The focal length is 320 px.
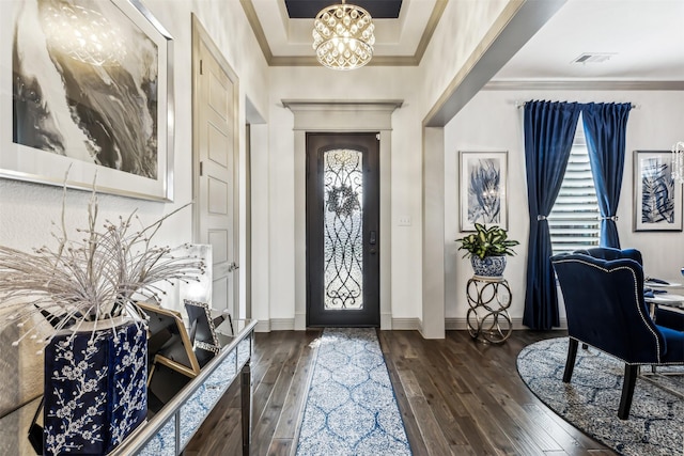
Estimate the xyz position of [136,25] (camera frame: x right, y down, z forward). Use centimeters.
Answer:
(-85, -83, 130)

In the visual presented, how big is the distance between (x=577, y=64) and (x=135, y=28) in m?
4.39

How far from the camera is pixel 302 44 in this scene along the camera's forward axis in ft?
11.7

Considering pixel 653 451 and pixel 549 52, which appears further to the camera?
pixel 549 52

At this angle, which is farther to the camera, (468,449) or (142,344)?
(468,449)

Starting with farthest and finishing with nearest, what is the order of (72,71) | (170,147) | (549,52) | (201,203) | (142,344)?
(549,52)
(201,203)
(170,147)
(72,71)
(142,344)

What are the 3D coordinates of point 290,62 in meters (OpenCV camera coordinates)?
(-0.62, -1.99, 3.82)

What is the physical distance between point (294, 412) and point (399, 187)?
265cm

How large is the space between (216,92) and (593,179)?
4396 millimetres

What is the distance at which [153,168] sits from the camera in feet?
4.73

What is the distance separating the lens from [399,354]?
3135 mm

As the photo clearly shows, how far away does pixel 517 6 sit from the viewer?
159cm

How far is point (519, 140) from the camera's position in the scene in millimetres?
3986

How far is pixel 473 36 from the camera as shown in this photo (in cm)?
218

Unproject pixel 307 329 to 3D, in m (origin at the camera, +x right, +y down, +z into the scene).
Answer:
(-0.42, 1.23, 3.85)

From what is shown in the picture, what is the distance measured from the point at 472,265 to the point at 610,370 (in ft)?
4.73

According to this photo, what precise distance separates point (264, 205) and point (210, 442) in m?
2.51

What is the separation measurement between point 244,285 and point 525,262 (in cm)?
336

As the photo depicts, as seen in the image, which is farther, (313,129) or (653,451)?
(313,129)

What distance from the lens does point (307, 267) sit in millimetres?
3891

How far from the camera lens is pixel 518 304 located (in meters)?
3.98

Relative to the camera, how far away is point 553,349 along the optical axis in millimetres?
3256

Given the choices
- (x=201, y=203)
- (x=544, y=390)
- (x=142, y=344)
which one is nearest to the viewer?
(x=142, y=344)
